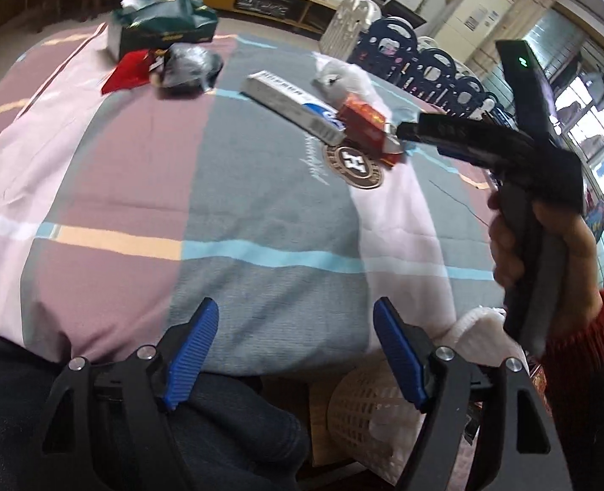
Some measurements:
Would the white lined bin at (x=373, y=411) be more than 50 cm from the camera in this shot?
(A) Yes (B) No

B

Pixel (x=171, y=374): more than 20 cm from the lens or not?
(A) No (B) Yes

A

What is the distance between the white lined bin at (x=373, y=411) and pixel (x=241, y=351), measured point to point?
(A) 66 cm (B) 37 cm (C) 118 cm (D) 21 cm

D

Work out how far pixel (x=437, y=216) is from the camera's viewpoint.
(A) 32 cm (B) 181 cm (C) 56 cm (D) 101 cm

A

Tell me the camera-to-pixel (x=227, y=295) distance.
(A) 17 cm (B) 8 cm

A

